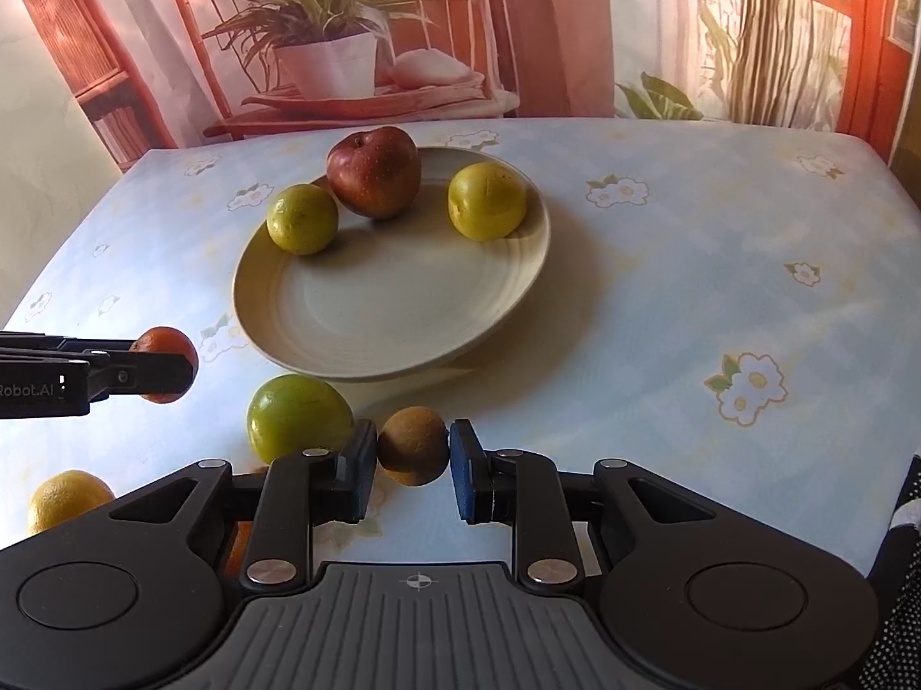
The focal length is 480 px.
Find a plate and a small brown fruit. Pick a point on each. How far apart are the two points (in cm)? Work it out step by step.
Plate: pixel (372, 315), depth ≈ 27.4 cm
Small brown fruit: pixel (412, 445), depth ≈ 13.6 cm
Difference across the image ≈ 4.5 cm
Depth difference = 27.4 - 13.6 = 13.8 cm
Total distance = √(difference across the image² + depth difference²) = √(4.5² + 13.8²) = 14.5 cm
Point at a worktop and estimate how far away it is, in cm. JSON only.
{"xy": [690, 269], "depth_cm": 24.4}
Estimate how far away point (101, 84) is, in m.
0.59
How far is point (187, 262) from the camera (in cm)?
36.9
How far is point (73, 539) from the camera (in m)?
0.05
